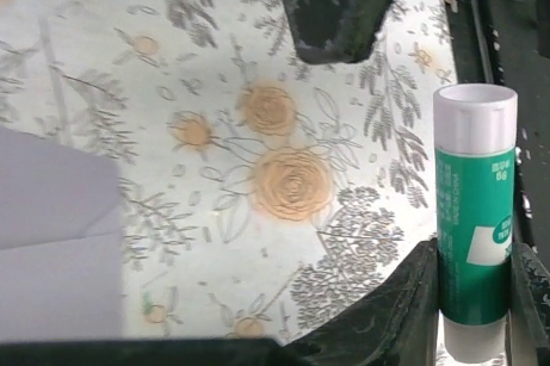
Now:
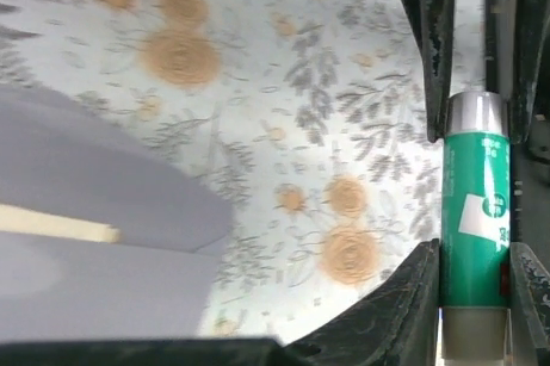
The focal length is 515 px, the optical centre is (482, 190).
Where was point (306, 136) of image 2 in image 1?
[189, 38]
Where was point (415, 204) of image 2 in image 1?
[364, 95]
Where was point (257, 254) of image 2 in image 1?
[169, 215]
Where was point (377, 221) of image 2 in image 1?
[319, 130]
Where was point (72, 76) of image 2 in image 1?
out of view
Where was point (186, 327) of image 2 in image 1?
[106, 326]
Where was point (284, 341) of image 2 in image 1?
[236, 309]
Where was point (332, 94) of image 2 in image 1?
out of view
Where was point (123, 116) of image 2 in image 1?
out of view
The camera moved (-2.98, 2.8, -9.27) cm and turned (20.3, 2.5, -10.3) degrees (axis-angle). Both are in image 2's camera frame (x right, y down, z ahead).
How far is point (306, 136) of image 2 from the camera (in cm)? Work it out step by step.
Match in image 1: (189, 38)
Lens distortion: small
Without the rotation = (189, 38) rotated by (-20.3, -2.5, 10.3) degrees = (191, 173)
Shift in x = 191 - 306 = -115 px
Pixels from centre = 191 - 482 = -291 px
Depth = (focal length * move right - pixels from centre * move ahead) / shift = (515 * (-2.98) - (-291) * (-9.27)) / (-115) = (-1534.7 - 2697.57) / (-115) = -4232.27 / (-115) = 36.8 cm
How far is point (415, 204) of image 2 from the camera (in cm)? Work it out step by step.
Match in image 1: (364, 95)
Lens distortion: small
Without the rotation = (364, 95) rotated by (-20.3, -2.5, 10.3) degrees = (344, 257)
Shift in x = 344 - 415 = -71 px
Pixels from centre = 344 - 482 = -138 px
Depth = (focal length * move right - pixels from centre * move ahead) / shift = (515 * (-2.98) - (-138) * (-9.27)) / (-71) = (-1534.7 - 1279.26) / (-71) = -2813.96 / (-71) = 39.6 cm
